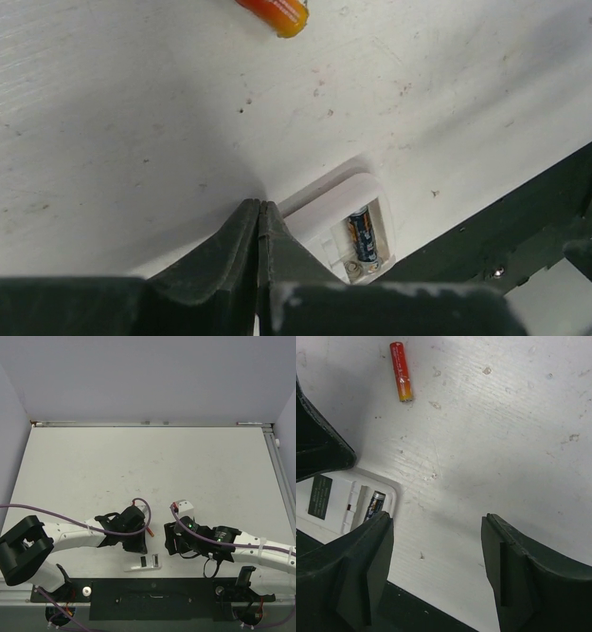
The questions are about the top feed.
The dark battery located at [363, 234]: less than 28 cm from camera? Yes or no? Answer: yes
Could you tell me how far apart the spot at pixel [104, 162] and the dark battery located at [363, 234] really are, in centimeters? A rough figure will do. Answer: 11 cm
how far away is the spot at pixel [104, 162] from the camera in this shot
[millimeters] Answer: 114 mm
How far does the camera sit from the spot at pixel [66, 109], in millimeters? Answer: 101 mm
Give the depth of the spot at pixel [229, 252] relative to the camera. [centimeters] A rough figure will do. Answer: 9 cm
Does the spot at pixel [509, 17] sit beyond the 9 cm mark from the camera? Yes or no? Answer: yes
